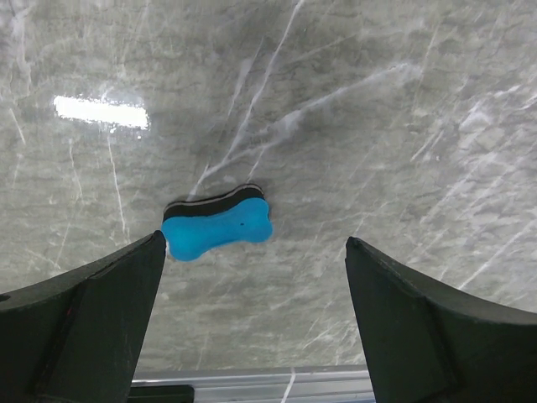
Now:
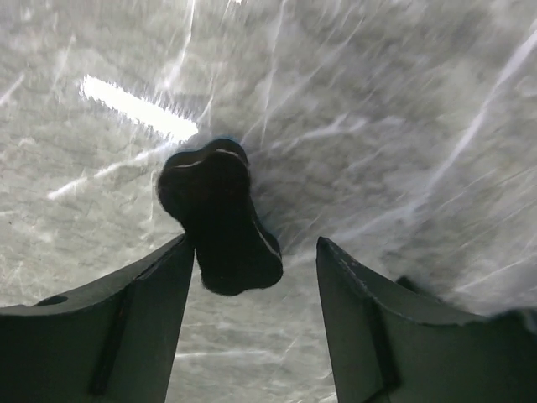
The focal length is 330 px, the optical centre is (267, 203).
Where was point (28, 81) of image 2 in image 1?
out of view
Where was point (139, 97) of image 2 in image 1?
out of view
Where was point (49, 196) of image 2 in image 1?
out of view
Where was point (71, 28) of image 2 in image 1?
out of view
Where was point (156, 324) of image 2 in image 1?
on the gripper
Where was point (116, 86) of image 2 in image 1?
out of view
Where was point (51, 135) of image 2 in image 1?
out of view
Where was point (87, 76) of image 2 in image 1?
out of view
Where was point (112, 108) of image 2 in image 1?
out of view
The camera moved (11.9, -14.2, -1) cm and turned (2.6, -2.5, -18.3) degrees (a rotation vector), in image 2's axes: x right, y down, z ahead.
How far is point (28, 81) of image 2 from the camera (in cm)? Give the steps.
Same point in image 1: out of view, so can't triangulate
Estimated depth ~ 13.3 cm
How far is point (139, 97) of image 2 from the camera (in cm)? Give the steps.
Same point in image 1: out of view, so can't triangulate
Estimated depth ~ 13.5 cm
